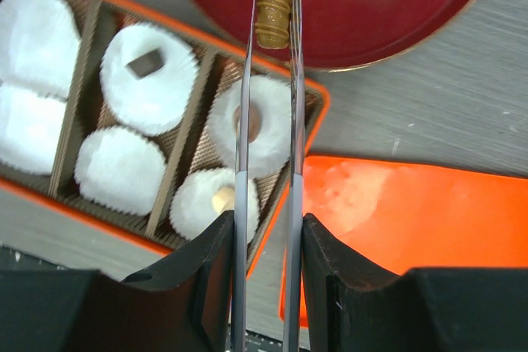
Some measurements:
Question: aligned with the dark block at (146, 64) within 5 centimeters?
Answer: nope

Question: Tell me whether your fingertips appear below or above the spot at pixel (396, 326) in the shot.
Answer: The fingertips appear above the spot at pixel (396, 326) in the shot.

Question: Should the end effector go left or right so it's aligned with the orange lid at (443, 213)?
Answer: Right, as far as I can tell.

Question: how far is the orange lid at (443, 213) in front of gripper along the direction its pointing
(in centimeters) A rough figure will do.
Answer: About 10 centimeters.

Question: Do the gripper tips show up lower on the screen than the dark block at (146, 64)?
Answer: Yep.

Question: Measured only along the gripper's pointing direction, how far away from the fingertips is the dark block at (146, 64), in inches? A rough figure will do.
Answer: 7 inches along the approach axis.

